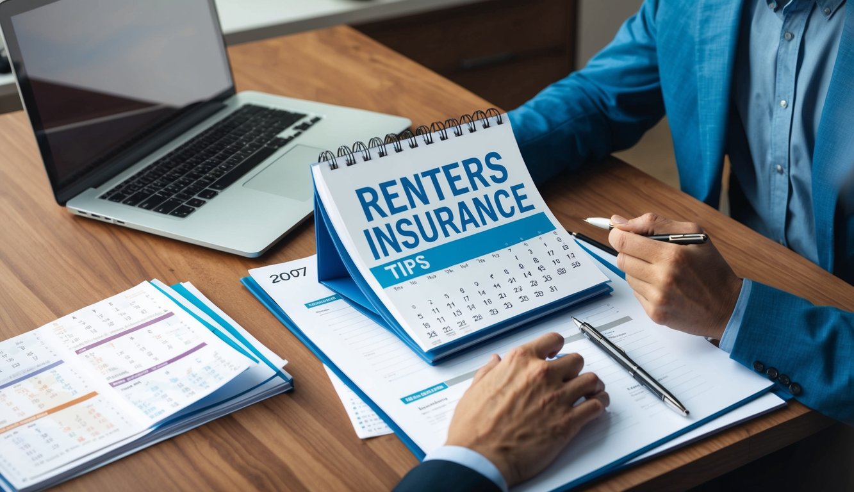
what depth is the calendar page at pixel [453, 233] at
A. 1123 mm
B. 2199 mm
A
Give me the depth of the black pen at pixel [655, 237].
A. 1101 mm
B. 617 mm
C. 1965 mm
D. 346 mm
A
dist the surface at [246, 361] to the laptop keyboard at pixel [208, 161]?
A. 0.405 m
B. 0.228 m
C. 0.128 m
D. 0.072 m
A
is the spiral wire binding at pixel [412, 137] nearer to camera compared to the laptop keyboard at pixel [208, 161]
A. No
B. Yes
B
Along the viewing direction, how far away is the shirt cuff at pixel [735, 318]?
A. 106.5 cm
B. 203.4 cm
A
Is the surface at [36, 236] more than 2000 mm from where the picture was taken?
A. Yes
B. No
B
